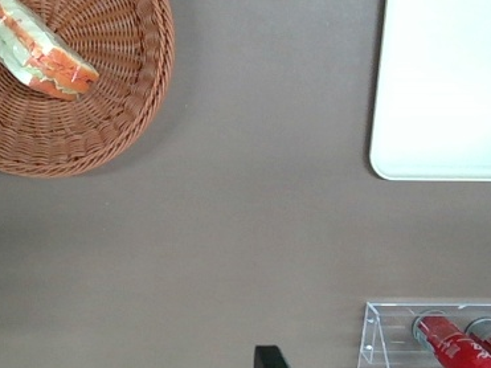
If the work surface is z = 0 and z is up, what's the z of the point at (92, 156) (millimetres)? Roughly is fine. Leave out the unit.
47
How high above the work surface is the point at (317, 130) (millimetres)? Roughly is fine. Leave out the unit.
0
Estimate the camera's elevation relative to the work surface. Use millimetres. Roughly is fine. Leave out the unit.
628
